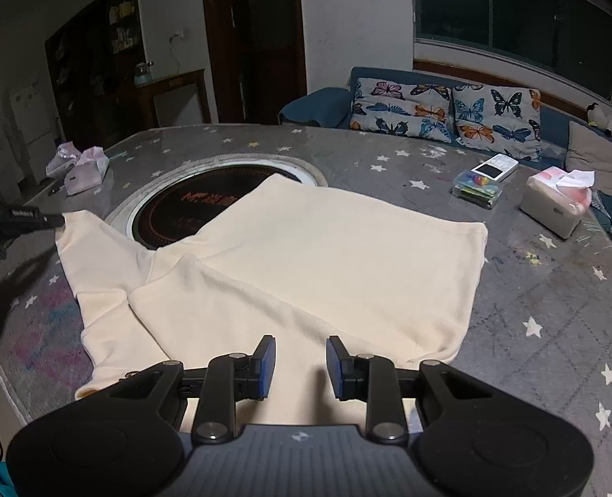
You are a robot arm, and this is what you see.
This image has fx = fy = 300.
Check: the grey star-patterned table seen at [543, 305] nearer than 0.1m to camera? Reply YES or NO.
NO.
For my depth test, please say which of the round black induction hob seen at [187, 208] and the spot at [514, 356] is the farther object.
The round black induction hob seen at [187, 208].
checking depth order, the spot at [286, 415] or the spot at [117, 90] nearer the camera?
The spot at [286, 415].
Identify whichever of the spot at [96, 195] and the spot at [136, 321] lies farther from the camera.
The spot at [96, 195].
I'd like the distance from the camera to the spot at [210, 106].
Approx. 2.361m.
